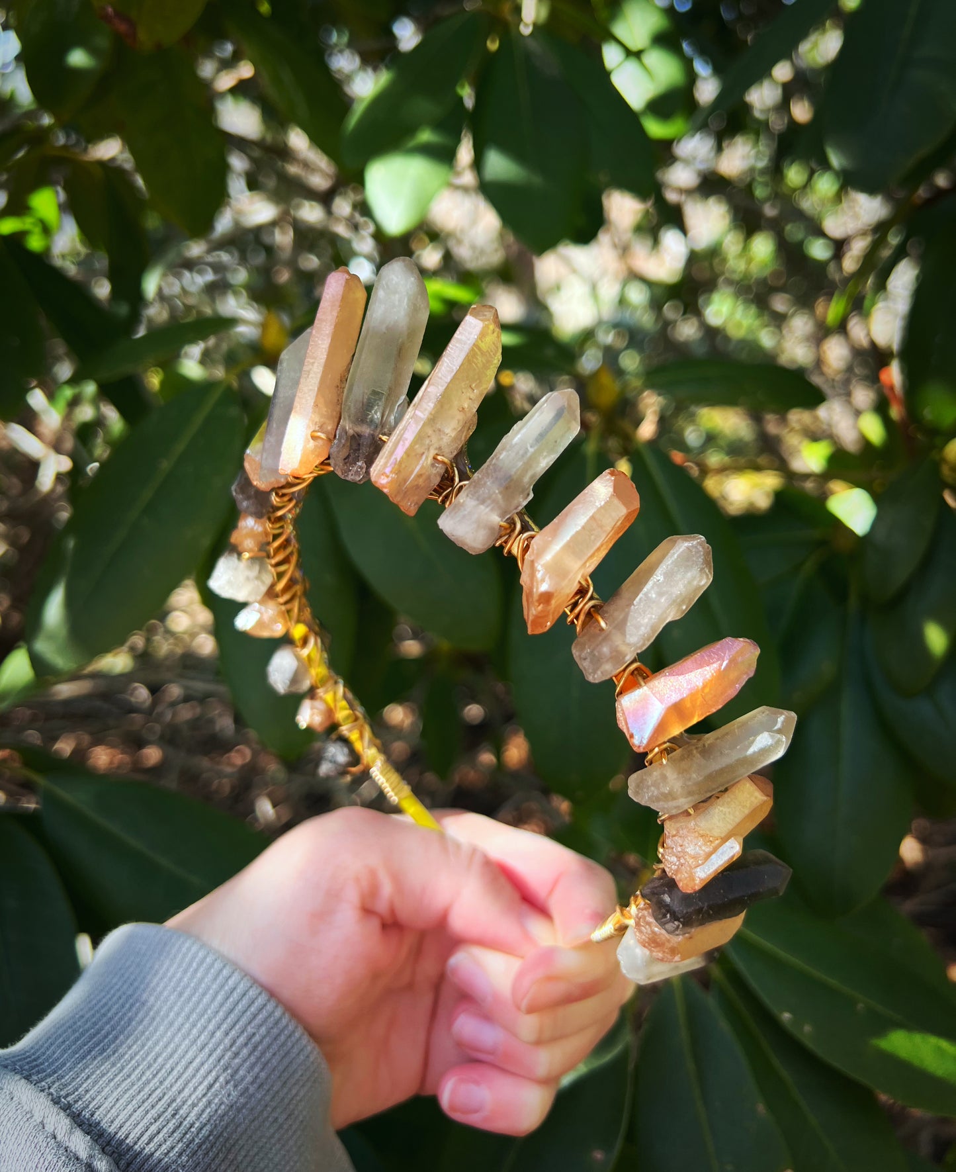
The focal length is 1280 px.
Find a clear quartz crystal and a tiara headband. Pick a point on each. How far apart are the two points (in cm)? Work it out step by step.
Clear quartz crystal: pixel (380, 367), depth ~ 25.6 cm
Tiara headband: pixel (554, 580), depth ~ 24.6 cm
Gap in the image plane ~ 5.5 cm
Depth gap = 25.6 - 24.6 = 1.0 cm
Distance = sqrt(gap in the image plane**2 + depth gap**2) = sqrt(5.5**2 + 1.0**2) = 5.6 cm
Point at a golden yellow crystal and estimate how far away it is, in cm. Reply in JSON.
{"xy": [714, 832], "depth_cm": 25.4}
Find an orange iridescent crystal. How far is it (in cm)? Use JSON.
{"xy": [317, 381], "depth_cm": 25.8}
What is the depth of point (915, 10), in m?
0.319
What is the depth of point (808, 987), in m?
0.352
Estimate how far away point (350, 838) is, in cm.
29.2
